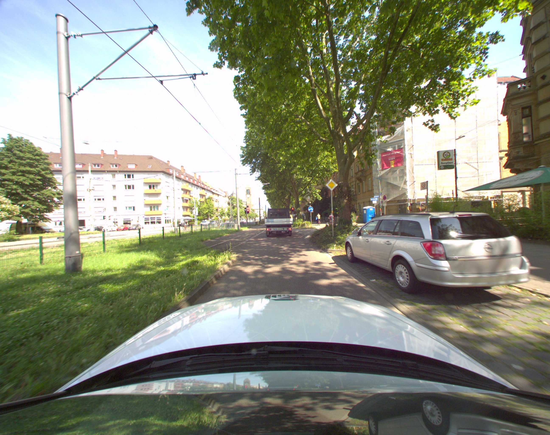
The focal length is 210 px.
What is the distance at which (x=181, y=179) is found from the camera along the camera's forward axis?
67.3 metres

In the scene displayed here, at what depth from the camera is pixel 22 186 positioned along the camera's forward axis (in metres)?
32.7

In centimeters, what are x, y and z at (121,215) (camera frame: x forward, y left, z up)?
(5401, 4135, 9)

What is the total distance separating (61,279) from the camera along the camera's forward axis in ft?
17.1

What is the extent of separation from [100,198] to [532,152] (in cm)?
7378

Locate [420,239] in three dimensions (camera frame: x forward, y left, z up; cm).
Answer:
(357, -245, -40)

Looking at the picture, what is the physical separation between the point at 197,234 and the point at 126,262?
13.1 metres

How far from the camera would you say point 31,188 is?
33.4 meters

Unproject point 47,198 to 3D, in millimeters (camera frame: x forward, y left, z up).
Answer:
(36817, 41405, 3078)

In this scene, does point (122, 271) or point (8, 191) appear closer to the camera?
point (122, 271)

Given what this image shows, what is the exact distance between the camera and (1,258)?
10585mm

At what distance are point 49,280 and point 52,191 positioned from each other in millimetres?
45016

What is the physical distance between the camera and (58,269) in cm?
671

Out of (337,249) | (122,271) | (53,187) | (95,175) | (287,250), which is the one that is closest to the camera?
(122,271)

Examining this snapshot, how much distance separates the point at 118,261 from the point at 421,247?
879 centimetres

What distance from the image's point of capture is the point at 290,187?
122ft

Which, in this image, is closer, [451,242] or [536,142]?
[451,242]

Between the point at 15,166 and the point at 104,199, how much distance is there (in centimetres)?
2066

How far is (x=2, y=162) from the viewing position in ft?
104

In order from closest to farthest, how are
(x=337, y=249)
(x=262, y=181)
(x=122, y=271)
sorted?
(x=122, y=271), (x=337, y=249), (x=262, y=181)

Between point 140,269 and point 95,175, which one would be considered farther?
point 95,175

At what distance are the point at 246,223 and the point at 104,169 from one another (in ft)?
140

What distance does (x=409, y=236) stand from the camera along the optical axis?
389 cm
